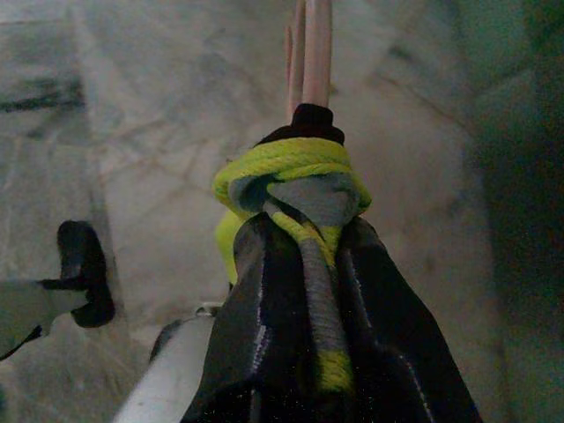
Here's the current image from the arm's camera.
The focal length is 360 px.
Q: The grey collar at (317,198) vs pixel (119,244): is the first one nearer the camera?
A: yes
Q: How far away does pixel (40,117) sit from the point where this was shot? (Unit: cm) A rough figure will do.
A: The depth is 67 cm.
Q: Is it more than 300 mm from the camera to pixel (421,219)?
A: yes
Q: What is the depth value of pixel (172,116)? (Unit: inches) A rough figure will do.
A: About 26 in from the camera.
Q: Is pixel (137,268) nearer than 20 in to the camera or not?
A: no
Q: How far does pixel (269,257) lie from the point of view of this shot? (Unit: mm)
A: About 66 mm from the camera.
